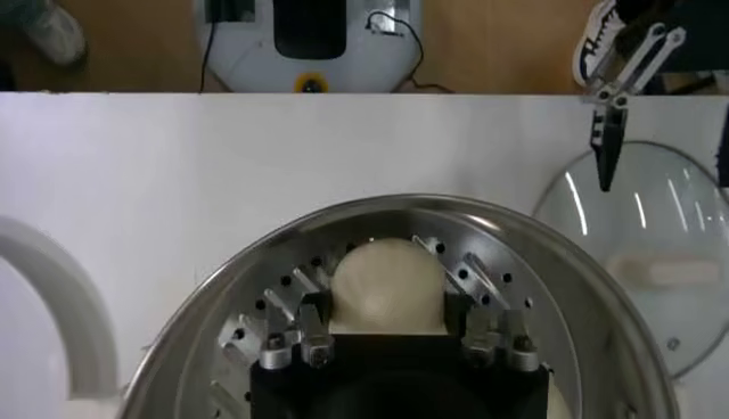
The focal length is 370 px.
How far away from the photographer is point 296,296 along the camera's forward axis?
0.26 metres

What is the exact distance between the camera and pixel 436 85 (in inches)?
44.45

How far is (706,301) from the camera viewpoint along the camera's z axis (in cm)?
45.0

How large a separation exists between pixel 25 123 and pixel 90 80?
0.84 m

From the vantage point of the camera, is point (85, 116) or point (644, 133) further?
point (644, 133)

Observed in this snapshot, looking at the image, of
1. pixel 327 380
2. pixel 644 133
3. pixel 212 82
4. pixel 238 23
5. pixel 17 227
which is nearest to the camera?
pixel 327 380

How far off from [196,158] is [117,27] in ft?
3.12

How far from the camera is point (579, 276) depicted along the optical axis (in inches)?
8.53

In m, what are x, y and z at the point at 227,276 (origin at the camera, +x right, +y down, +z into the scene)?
(-0.075, 0.034, 0.196)

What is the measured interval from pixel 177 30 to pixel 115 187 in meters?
0.88

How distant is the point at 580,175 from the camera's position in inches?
16.94

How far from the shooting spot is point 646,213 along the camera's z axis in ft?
1.45

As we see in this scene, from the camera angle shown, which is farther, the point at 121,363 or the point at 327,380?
the point at 121,363

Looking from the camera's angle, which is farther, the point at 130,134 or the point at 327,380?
the point at 130,134

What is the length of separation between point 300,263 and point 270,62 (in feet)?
2.51

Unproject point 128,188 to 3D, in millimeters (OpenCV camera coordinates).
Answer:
(-240, -23, 370)

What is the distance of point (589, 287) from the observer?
0.22 meters

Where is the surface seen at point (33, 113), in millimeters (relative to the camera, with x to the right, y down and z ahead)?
(-326, -95, 360)

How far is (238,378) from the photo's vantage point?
0.25 meters

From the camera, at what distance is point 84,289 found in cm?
36.3

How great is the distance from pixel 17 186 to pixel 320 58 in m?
0.67

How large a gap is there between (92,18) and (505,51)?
119.4cm

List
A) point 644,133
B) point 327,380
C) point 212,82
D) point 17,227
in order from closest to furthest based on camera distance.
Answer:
point 327,380 < point 17,227 < point 644,133 < point 212,82
